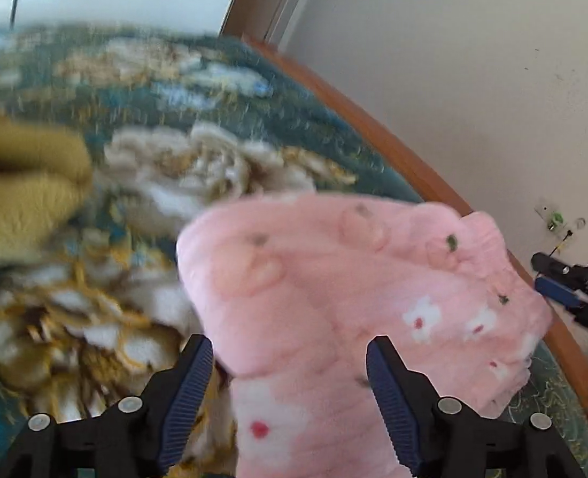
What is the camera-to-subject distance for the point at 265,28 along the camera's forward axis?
2631 millimetres

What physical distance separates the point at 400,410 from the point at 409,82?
2016 mm

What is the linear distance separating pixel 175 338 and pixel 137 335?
26 millimetres

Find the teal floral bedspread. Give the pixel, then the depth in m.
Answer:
(131, 128), 0.364 m

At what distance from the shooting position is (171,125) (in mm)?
405

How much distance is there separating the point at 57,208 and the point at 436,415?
0.210 metres

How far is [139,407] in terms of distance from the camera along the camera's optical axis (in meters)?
0.071

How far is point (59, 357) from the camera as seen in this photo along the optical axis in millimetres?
153

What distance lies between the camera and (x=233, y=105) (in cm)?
52.9

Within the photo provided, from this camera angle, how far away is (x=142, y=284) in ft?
0.720

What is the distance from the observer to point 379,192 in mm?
482

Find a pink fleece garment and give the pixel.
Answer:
(334, 326)

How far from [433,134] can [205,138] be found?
1.592 metres

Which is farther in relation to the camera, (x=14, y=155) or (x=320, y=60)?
(x=320, y=60)

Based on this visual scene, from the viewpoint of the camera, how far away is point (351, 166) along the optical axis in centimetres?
51.1

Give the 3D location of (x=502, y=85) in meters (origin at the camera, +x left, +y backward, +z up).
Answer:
(-1.040, -1.269, 0.772)

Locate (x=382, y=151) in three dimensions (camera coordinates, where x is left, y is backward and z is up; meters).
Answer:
(-0.179, -0.636, 0.177)

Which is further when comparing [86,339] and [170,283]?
[170,283]

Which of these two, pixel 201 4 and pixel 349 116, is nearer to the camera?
pixel 349 116
